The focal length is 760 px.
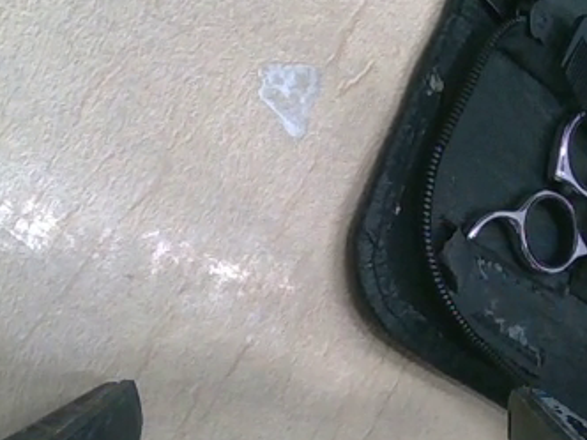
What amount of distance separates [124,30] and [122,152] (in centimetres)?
2.5

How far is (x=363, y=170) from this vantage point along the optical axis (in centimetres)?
19.2

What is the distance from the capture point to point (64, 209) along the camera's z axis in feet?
0.505

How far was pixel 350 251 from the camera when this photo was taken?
0.190m

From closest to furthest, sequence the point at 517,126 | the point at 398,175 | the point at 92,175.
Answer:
the point at 92,175
the point at 398,175
the point at 517,126

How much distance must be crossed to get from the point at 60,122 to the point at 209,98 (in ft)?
0.107

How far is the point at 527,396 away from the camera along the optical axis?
13.4 centimetres

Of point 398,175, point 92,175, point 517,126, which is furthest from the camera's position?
point 517,126

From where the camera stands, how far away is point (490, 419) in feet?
0.710

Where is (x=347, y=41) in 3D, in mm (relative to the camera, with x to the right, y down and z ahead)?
(14, -43, 190)

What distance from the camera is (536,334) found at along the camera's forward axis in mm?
217

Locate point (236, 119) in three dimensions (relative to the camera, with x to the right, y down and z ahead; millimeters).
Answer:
(-12, -22, 174)

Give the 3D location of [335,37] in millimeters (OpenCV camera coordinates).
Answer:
(11, -44, 188)

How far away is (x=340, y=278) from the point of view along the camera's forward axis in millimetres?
189

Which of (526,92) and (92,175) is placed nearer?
(92,175)

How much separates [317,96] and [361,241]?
36 mm

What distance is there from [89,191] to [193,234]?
24 mm

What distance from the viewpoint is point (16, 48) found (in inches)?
5.90

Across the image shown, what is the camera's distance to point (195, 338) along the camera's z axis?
168 millimetres

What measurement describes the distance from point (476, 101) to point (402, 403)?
0.084 meters

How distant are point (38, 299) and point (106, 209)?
0.022 metres

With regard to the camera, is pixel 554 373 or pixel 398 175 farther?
pixel 554 373
